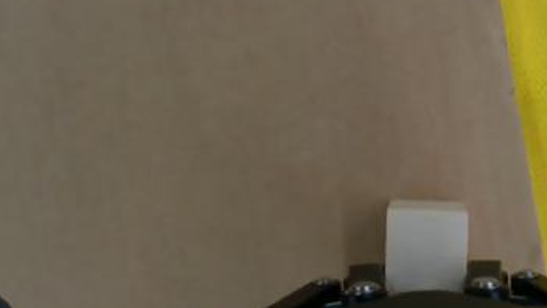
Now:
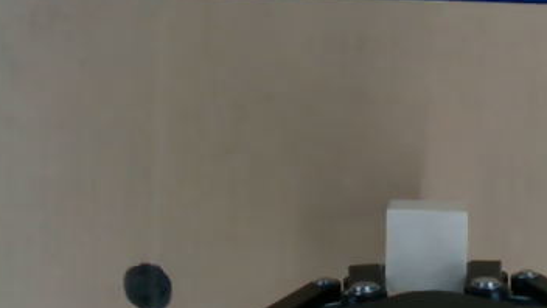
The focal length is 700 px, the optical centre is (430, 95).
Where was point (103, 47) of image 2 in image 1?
out of view
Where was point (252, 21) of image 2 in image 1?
[47, 9]
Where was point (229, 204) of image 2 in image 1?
[58, 208]
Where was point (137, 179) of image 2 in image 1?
out of view
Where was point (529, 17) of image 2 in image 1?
out of view
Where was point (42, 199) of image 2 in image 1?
out of view
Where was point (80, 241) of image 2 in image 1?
out of view
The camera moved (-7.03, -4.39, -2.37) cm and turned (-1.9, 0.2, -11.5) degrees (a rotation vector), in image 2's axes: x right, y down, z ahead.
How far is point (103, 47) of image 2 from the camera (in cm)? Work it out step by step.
Same point in image 1: out of view, so can't triangulate
Estimated depth ≈ 31.9 cm
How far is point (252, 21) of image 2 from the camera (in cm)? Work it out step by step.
Same point in image 1: (47, 9)
Lens distortion: small
With the camera's turn undone = (47, 9) rotated by (1.9, -0.2, 11.5) degrees = (69, -90)
Shift in x = 69 - 252 = -183 px
Pixels from centre = 69 - 430 = -361 px
Depth = (focal length · move right - pixels from centre · move ahead) / shift = (700 · (-7.03) - (-361) · (-2.37)) / (-183) = (-4921 - 855.57) / (-183) = -5776.57 / (-183) = 31.6 cm
